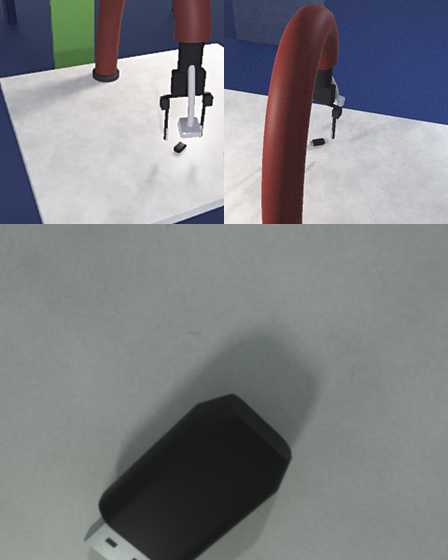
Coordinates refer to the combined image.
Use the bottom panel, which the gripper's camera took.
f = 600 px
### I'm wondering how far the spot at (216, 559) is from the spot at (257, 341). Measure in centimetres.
Approximately 5 centimeters.

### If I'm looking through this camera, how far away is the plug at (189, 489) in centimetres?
Approximately 11 centimeters.

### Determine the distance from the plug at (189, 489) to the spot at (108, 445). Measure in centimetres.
Approximately 2 centimeters.

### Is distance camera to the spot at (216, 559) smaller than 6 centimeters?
No.

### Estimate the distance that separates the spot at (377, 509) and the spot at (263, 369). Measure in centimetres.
Approximately 4 centimeters.

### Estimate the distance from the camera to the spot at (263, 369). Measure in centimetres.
Approximately 11 centimeters.

